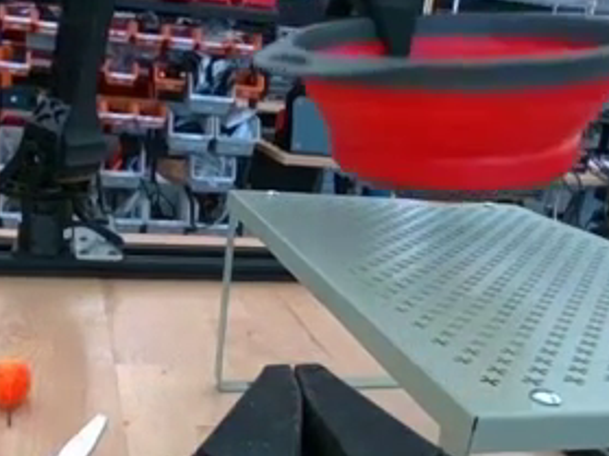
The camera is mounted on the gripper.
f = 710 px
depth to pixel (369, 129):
0.355 meters
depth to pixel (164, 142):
2.412 meters
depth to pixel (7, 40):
2.309 meters
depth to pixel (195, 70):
2.368 meters
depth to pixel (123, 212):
2.412 meters
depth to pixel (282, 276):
0.809 meters
